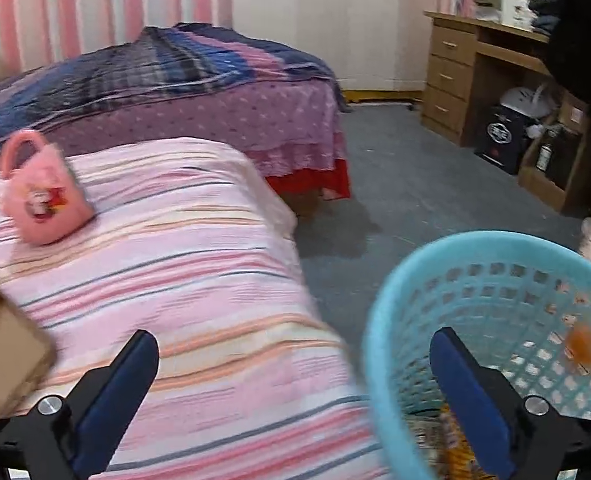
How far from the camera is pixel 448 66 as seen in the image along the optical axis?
66.38 inches

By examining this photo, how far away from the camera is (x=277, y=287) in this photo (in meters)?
0.224

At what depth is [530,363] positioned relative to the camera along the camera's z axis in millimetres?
280

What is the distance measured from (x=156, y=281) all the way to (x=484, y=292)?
0.263 m

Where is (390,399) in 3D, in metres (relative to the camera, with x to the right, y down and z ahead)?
(0.043, 0.072, 0.143)

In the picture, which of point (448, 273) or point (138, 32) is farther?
point (138, 32)

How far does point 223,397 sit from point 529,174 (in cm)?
171.8

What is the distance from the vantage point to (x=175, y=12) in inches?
84.20

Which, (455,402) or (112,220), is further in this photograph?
(112,220)

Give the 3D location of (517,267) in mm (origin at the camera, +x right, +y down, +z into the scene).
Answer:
(192, 24, 259)

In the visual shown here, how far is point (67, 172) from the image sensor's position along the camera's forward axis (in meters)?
0.233

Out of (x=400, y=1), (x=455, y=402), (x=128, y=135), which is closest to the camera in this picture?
(x=455, y=402)

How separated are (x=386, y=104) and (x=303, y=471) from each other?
2.609 metres

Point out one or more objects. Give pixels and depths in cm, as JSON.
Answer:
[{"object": "pink mug", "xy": [45, 200], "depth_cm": 22.5}, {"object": "striped bed", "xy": [190, 286], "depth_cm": 21.0}, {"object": "blue basket", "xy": [412, 286], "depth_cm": 22.2}, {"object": "orange peel", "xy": [582, 342], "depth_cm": 22.7}, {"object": "wooden desk", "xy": [474, 64], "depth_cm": 150.2}]

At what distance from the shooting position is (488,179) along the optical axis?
148.3 cm

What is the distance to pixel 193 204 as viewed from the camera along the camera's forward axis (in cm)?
28.9

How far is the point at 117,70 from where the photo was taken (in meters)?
0.815

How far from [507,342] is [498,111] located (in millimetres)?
1694
